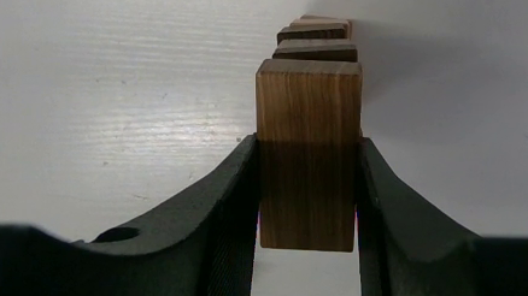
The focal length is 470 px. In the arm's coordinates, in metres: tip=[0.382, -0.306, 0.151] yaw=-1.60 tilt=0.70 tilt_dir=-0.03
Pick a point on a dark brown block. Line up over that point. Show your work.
Dark brown block: at (308, 99)
Spot straight below the gripper: (309, 143)
Gap right in the image ≈ 0.000 m
Gap up in the image ≈ 0.016 m
Image right, in the arm's axes = (cos(yaw), sin(yaw)) = (cos(-1.60), sin(-1.60)) = (-0.029, -1.000)
Image up, in the arm's axes = (-sin(yaw), cos(yaw)) = (1.000, -0.029)
Move = gap right × image right + gap up × image up = 0.000 × (-0.029, -1.000) + 0.016 × (1.000, -0.029) = (0.016, 0.000) m
New position = tip + move = (0.382, -0.306) + (0.016, 0.000) = (0.398, -0.306) m
Distance to move = √(0.016² + 0.000²) = 0.016 m
Lined up before the move (within 0.02 m)? 0.016 < 0.02, so yes
